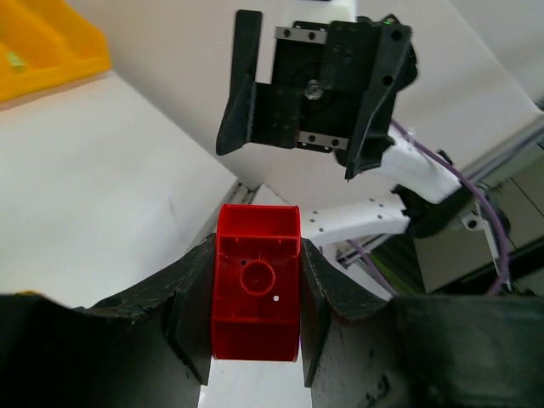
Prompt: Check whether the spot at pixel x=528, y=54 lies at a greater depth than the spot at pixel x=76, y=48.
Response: no

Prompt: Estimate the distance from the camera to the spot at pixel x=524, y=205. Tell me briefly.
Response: The depth is 3000 mm.

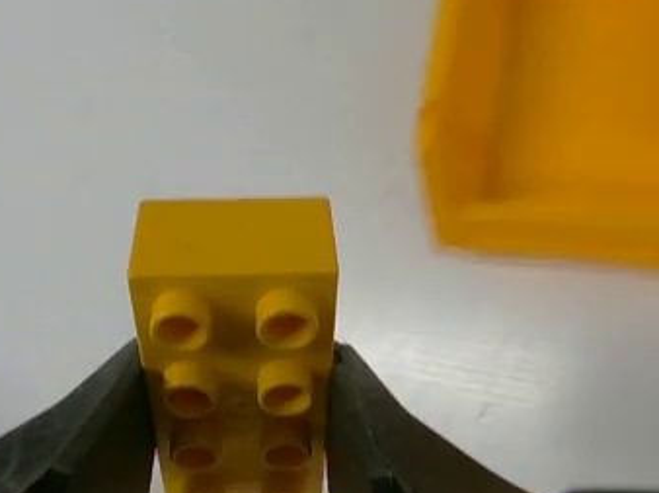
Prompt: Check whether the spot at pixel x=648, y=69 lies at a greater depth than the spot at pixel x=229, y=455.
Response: yes

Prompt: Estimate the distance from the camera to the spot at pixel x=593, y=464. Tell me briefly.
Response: The depth is 362 mm.

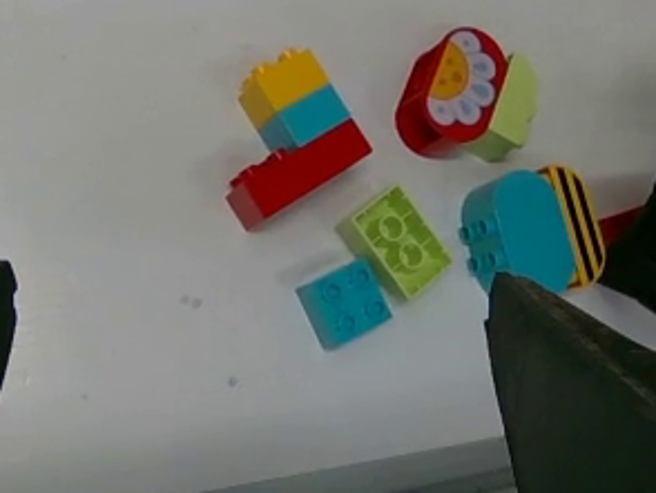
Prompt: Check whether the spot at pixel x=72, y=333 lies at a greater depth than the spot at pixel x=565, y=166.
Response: no

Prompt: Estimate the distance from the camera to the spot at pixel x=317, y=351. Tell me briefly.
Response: The depth is 414 mm.

